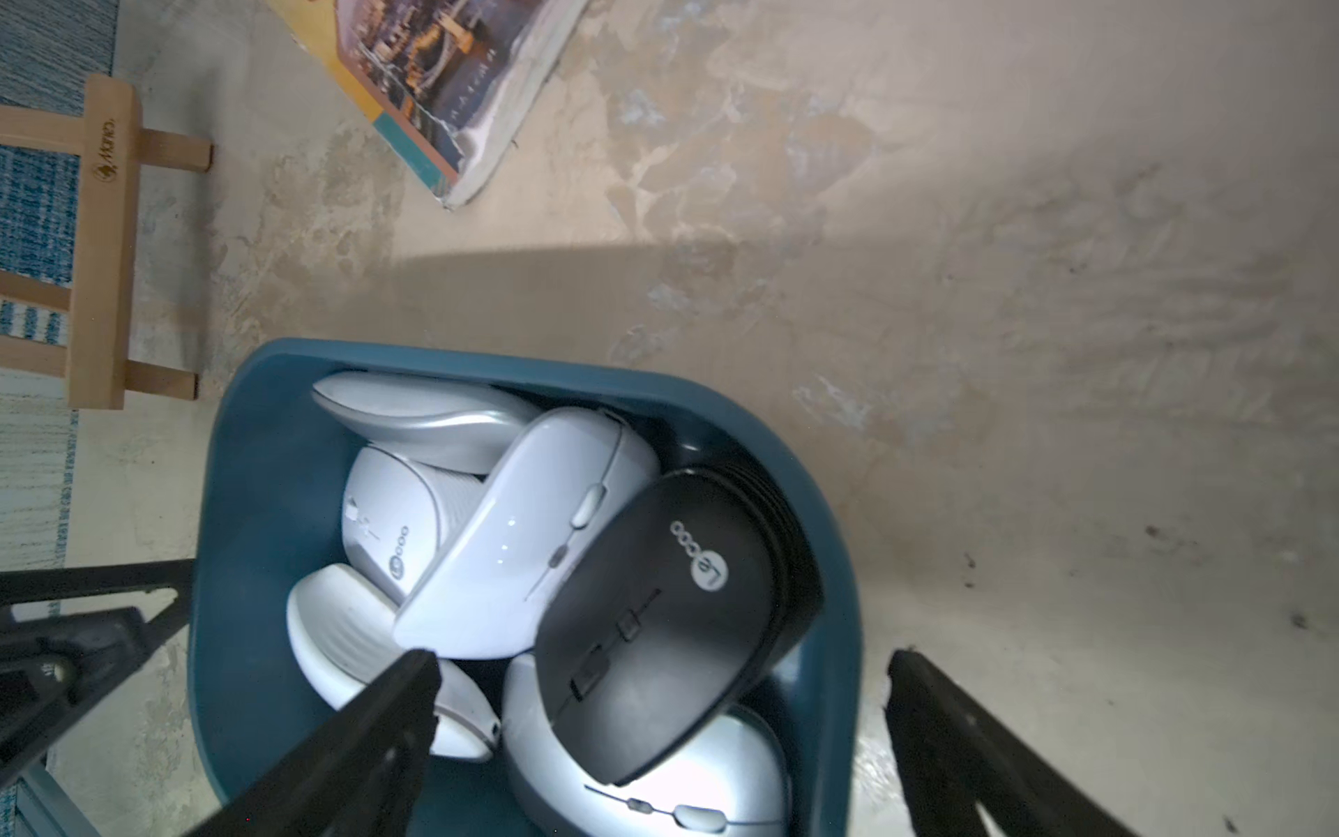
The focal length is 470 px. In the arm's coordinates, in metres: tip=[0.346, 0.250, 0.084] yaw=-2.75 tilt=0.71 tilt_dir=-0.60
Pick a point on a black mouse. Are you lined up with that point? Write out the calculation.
Black mouse: at (690, 597)
Where the gripper would land, going straight down: (754, 597)
Gap right in the image ≈ -0.003 m
Gap up in the image ≈ 0.011 m
Image right, in the arm's axes = (cos(yaw), sin(yaw)) = (cos(-2.75), sin(-2.75)) = (-0.924, -0.382)
Image up, in the arm's axes = (-sin(yaw), cos(yaw)) = (0.382, -0.924)
Move = gap right * image right + gap up * image up = -0.003 * (-0.924, -0.382) + 0.011 * (0.382, -0.924) = (0.007, -0.009) m
Target = tip + move = (0.346, 0.250) + (0.007, -0.009) = (0.353, 0.241) m
Distance to move = sqrt(0.007^2 + (-0.009)^2) = 0.011 m
Lined up (within 0.02 m)? 0.011 < 0.02, so yes
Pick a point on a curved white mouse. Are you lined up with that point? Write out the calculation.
Curved white mouse: at (341, 614)
Where the gripper would land, going straight down: (754, 597)
Gap right in the image ≈ -0.145 m
Gap up in the image ≈ -0.011 m
Image right, in the arm's axes = (cos(yaw), sin(yaw)) = (cos(-2.75), sin(-2.75)) = (-0.924, -0.382)
Image up, in the arm's axes = (-sin(yaw), cos(yaw)) = (0.382, -0.924)
Move = gap right * image right + gap up * image up = -0.145 * (-0.924, -0.382) + (-0.011) * (0.382, -0.924) = (0.130, 0.066) m
Target = tip + move = (0.346, 0.250) + (0.130, 0.066) = (0.476, 0.316) m
Distance to move = sqrt(0.130^2 + 0.066^2) = 0.146 m
Lined up (within 0.02 m)? 0.146 >= 0.02, so no
